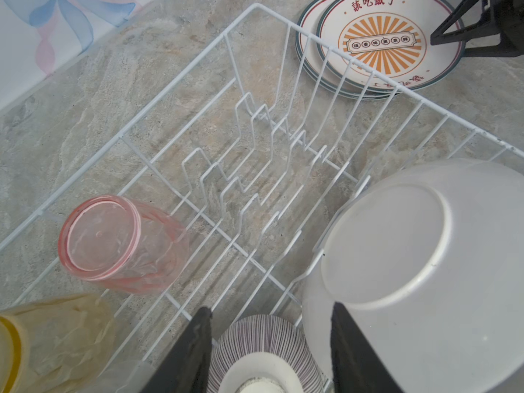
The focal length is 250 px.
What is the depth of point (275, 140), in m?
0.35
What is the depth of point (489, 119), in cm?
35.6
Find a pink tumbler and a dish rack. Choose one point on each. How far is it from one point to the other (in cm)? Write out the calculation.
Pink tumbler: at (122, 244), depth ≈ 19.3 cm
Dish rack: at (247, 151), depth ≈ 34.4 cm
Gap across the image ≈ 11.9 cm
Depth gap = 34.4 - 19.3 = 15.1 cm
Distance = √(gap across the image² + depth gap²) = √(11.9² + 15.1²) = 19.2 cm
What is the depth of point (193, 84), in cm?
38.4
